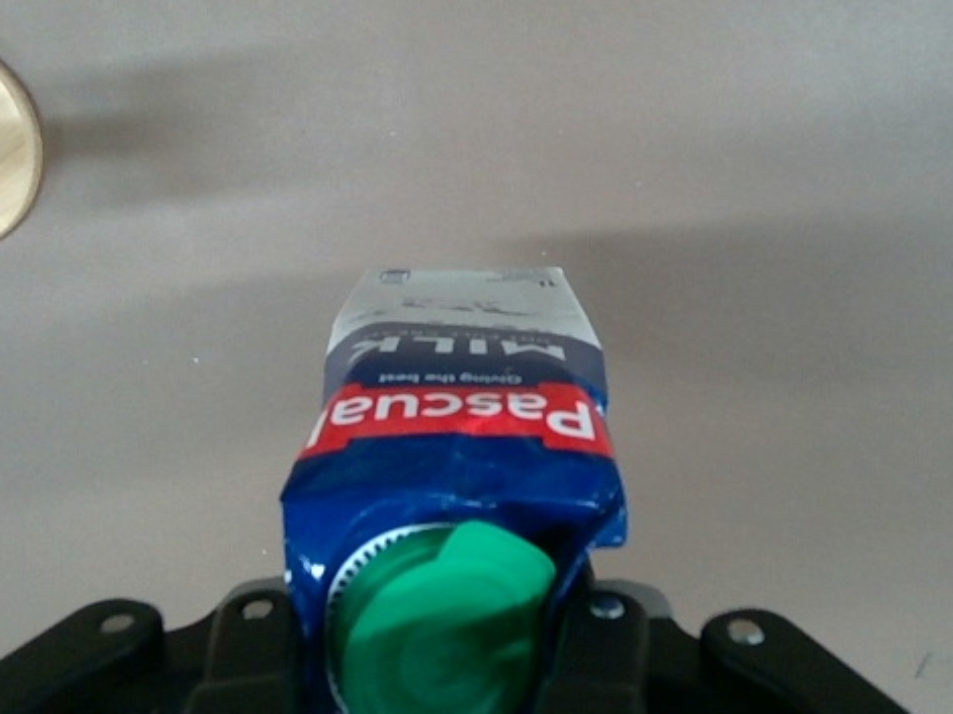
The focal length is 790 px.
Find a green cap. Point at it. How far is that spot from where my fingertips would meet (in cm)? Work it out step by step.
Where the fingertips would meet: at (462, 576), depth ≈ 16.4 cm
Green cap: at (436, 626), depth ≈ 11.4 cm
Ahead = object depth − fingertip depth = 11.4 − 16.4 = -5.0 cm
Right of the fingertips ≈ -0.1 cm
Down from the fingertips ≈ -1.2 cm
Straight-line distance = √(ahead² + right² + down²) = √((-5.0)² + (-0.1)² + (-1.2)²) = 5.1 cm
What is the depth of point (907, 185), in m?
0.46
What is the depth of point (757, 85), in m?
0.44
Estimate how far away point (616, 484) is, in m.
0.12
